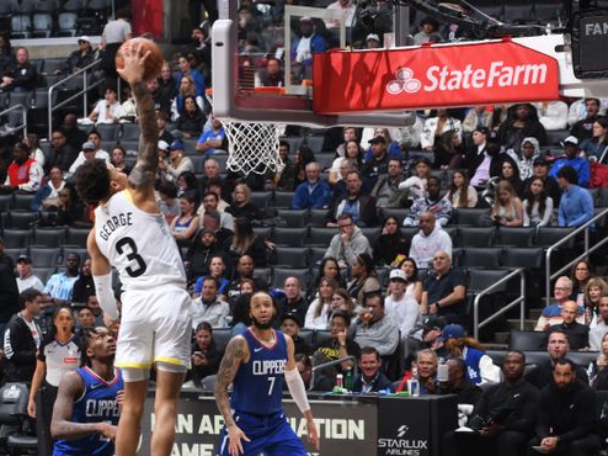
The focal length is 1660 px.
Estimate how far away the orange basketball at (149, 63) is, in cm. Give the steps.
Endpoints: (115, 59), (163, 59)
Physical span ≈ 24.0 cm
Apparent span = 163 − 115 = 48 px
Distance from the camera = focal length × physical span / apparent span = 1660 × 24.0 / 48 = 830.0 cm
